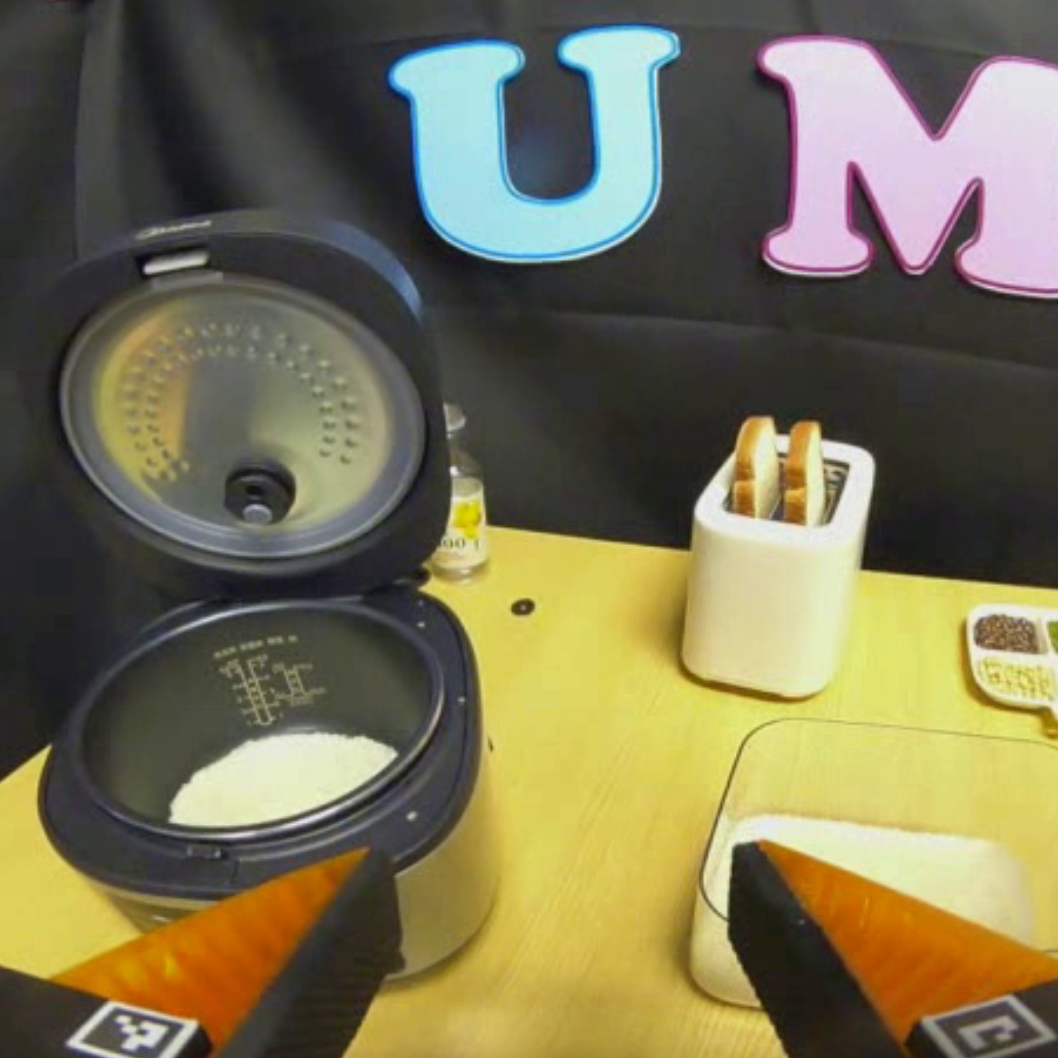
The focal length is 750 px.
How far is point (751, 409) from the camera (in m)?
0.78
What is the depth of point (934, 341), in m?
0.69
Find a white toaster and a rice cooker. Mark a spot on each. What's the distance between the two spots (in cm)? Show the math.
White toaster: pixel (777, 573), depth ≈ 51.1 cm
Rice cooker: pixel (268, 761), depth ≈ 43.6 cm
Offset in the image plane ≈ 36.7 cm
Depth offset = 51.1 - 43.6 = 7.5 cm
Straight-line distance = √(offset in the image plane² + depth offset²) = √(36.7² + 7.5²) = 37.5 cm
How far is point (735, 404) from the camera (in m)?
0.78
